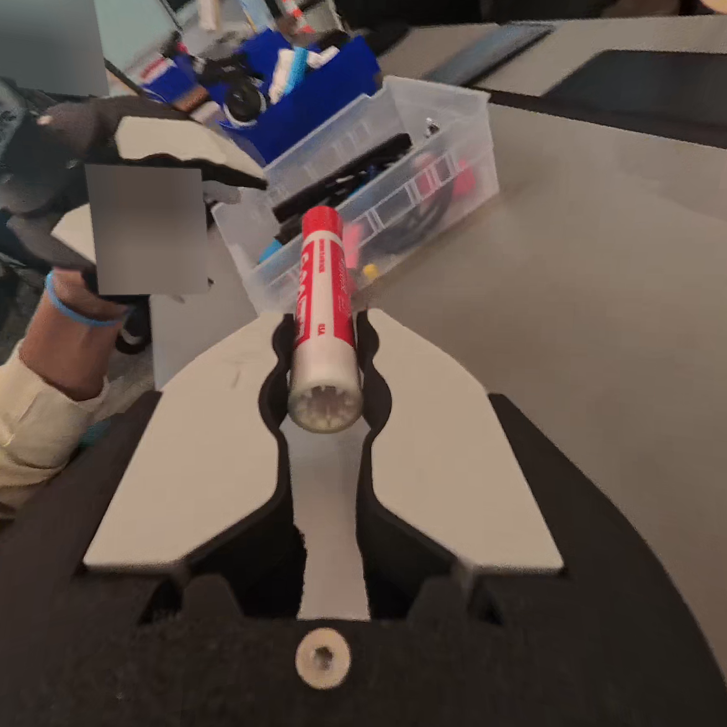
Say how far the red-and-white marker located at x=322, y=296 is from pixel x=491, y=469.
approximately 7.4 cm
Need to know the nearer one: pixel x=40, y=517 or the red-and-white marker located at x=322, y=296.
pixel x=40, y=517
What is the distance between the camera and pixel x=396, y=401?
approximately 9.3 cm
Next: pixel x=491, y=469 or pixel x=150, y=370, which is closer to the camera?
pixel x=491, y=469
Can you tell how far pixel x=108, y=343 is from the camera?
approximately 38.2 cm
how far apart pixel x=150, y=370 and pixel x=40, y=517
approximately 210.8 cm
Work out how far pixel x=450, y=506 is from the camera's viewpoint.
approximately 7.3 cm
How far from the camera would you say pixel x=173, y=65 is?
approximately 163.9 cm
